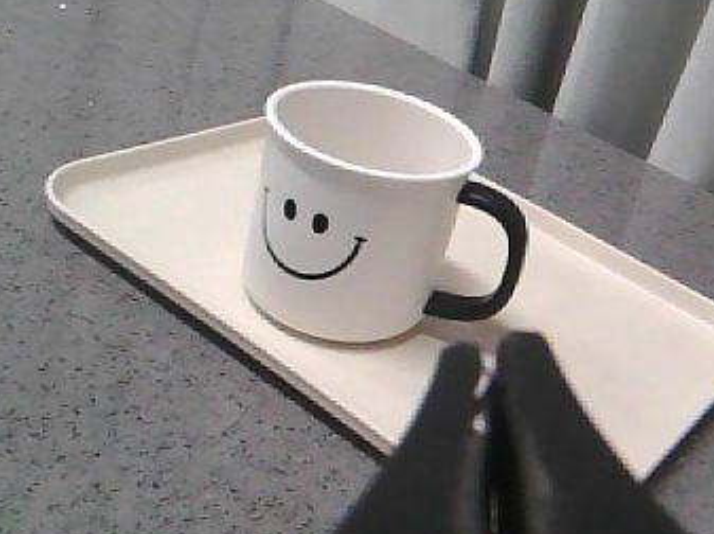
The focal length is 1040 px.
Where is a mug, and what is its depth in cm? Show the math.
Pixel: (376, 204)
Endpoints: (255, 199), (526, 236)
Span in the image = √((526 - 255)² + (236 - 199)²) = 274 px
Actual span ≈ 11.5 cm
Depth = focal length × actual span / span in the image = 1040 × 11.5 / 274 = 43.6 cm
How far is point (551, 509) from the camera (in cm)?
7.8
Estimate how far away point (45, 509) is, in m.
0.338
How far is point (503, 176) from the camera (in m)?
0.658
